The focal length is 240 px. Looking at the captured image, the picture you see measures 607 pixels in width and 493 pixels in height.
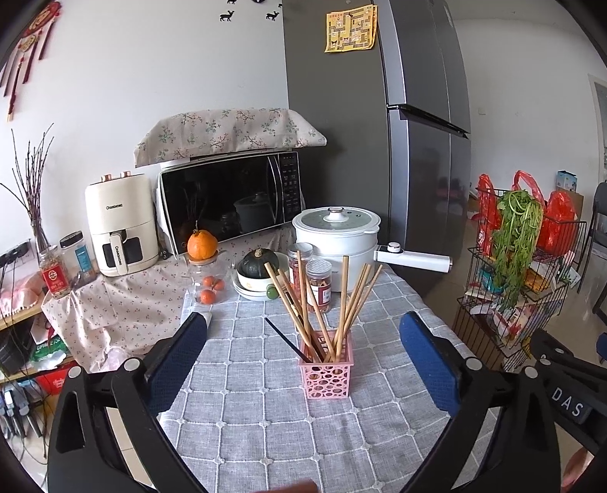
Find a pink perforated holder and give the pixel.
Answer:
(328, 372)

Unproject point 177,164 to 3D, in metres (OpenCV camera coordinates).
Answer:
(-0.333, -0.219, 0.540)

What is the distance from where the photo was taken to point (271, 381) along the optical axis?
37.2 centimetres

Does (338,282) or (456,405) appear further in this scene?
(338,282)

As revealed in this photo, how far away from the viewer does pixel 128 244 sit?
0.550 meters

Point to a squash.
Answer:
(260, 267)

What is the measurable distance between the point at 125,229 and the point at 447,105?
125.7 centimetres

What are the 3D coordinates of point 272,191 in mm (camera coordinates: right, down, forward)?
(-98, -176, 745)

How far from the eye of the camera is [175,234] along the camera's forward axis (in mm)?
591

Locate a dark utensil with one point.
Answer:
[285,339]

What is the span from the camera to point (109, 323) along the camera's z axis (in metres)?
0.514

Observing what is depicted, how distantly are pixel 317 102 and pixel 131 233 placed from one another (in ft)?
2.700

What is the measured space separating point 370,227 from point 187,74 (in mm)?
961

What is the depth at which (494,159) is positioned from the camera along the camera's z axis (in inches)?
72.93

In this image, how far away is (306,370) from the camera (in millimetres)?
304

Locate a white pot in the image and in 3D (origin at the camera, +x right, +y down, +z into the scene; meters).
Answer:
[337, 232], at (0.077, -0.032, 0.534)

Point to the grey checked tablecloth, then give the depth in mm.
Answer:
[265,413], 308 mm

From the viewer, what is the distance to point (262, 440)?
26.0cm

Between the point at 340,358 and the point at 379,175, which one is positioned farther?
the point at 379,175

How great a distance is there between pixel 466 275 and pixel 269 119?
127.6 cm

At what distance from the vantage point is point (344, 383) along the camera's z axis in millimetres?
312
